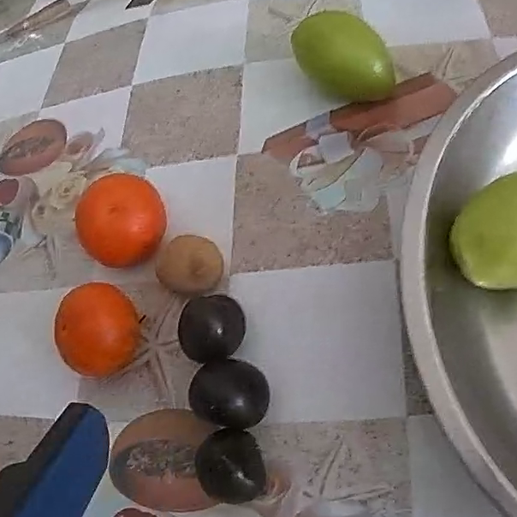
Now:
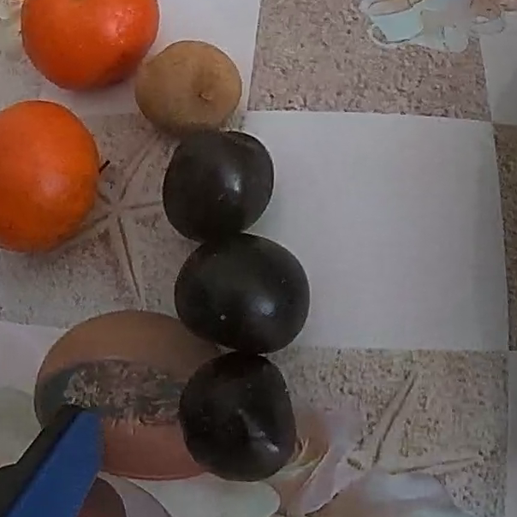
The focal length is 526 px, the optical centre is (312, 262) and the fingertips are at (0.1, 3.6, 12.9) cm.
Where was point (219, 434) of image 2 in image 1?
[212, 472]
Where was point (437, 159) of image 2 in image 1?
[354, 293]
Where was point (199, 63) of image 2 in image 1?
[192, 252]
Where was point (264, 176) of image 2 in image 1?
[237, 322]
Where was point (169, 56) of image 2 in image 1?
[174, 246]
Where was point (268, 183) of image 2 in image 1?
[241, 326]
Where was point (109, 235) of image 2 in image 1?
[150, 363]
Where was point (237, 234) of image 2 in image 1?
[224, 359]
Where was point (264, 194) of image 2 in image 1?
[239, 333]
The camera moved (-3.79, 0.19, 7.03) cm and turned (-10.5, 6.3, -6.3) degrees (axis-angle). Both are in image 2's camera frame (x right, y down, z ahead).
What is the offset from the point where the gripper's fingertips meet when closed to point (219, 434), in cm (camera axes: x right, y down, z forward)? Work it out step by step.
In image 1: (212, 472)
Lens distortion: too large to triangulate
Estimated depth ≈ 9.6 cm
Right of the camera ≈ -1.8 cm
Down from the camera ≈ 3.3 cm
Offset = (right, down, depth) - fingertips = (-1.8, 3.3, 9.6) - (0.1, 3.6, 12.9) = (-1.9, -0.3, -3.3) cm
Between the fingers? maybe
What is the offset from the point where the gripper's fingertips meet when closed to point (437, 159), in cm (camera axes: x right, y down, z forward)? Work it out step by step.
In image 1: (354, 293)
Lens distortion: small
With the camera's turn undone = (354, 293) rotated by (10.5, -6.3, 6.3) degrees = (298, 198)
Shift in x = 298 - 437 = -139 px
Pixels from centre = 298 - 312 = -14 px
Depth = (focal length * move right - pixels from centre * move ahead) / shift = (526 * (-3.79) - (-14) * 7.03) / (-139) = (-1993.54 - (-98.42)) / (-139) = -1895.12 / (-139) = 13.6 cm
Right of the camera ≈ 3.4 cm
Down from the camera ≈ -2.8 cm
Offset = (right, down, depth) - fingertips = (3.4, -2.8, 13.6) - (0.1, 3.6, 12.9) = (3.3, -6.4, 0.7) cm
Between the fingers? no
